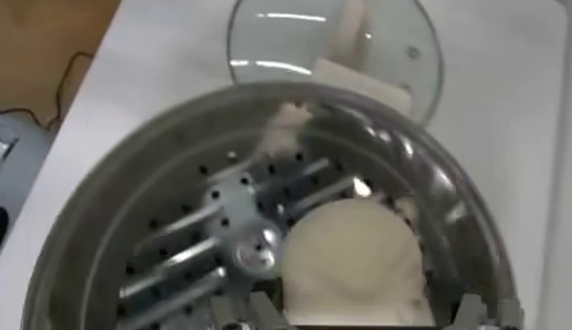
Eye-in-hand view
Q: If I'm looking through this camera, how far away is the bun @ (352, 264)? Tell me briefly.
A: Roughly 8.4 inches from the viewpoint.
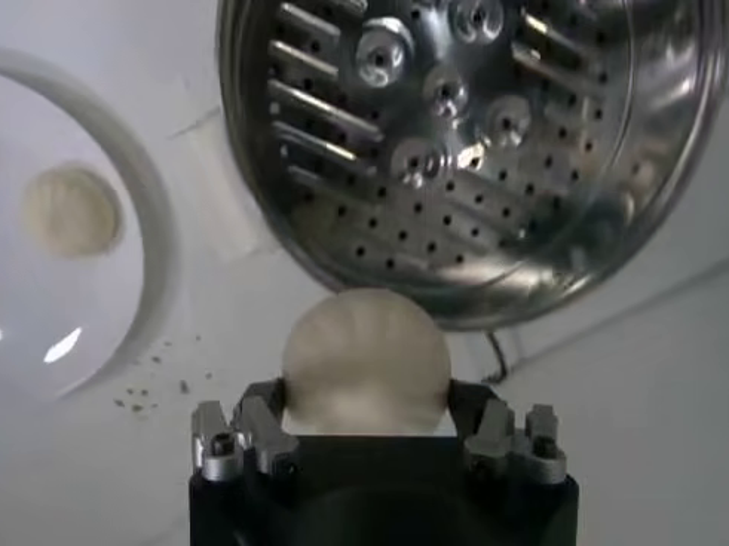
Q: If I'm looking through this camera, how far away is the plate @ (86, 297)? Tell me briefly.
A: Roughly 18.5 inches from the viewpoint.
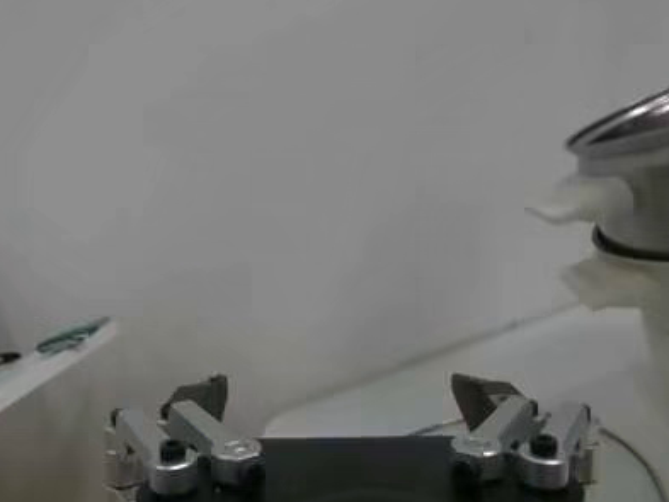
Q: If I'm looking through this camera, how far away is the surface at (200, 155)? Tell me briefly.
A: Roughly 27.9 inches from the viewpoint.
